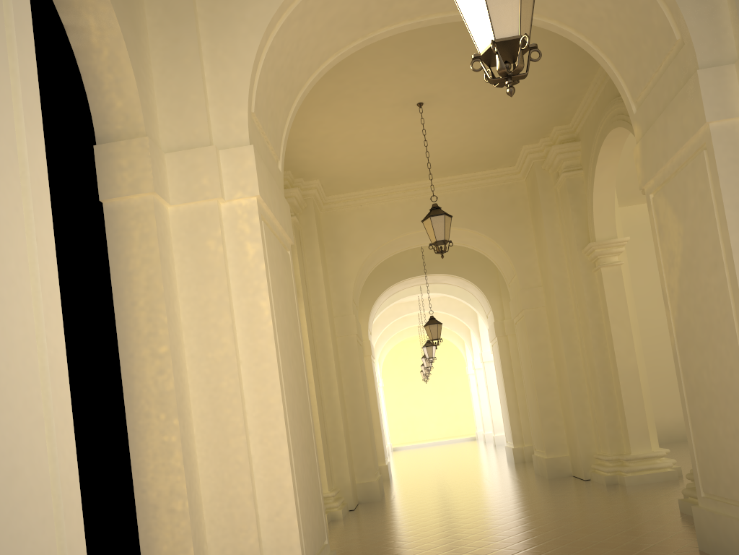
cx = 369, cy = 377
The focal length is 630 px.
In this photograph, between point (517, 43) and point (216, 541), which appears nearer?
point (517, 43)

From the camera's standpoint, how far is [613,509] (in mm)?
8791

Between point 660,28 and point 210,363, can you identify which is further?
point 660,28

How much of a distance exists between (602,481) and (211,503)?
8.36 meters

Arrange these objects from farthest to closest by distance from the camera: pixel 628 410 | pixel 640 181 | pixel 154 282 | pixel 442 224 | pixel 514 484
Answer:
pixel 514 484 → pixel 628 410 → pixel 442 224 → pixel 640 181 → pixel 154 282

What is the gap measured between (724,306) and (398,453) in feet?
87.3

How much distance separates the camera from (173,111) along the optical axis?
5.13 metres

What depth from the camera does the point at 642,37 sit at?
5604mm

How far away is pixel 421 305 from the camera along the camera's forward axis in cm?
2718

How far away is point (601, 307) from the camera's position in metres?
11.5

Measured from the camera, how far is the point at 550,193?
12.5 metres

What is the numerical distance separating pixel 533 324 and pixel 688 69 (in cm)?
840

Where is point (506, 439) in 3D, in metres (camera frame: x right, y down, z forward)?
(4.08, 1.82, 18.76)

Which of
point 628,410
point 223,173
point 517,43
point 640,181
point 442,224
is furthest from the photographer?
point 628,410

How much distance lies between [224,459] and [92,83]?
3.02m

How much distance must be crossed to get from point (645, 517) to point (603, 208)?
18.7 feet

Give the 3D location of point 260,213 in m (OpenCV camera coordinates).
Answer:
(-0.90, -1.36, 5.23)

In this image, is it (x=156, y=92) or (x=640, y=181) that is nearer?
(x=156, y=92)

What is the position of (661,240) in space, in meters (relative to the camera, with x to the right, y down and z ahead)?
(2.81, -1.33, 6.07)

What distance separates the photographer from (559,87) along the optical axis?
1026 centimetres

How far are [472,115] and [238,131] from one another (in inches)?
266

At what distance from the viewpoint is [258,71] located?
213 inches

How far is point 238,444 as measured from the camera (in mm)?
4925
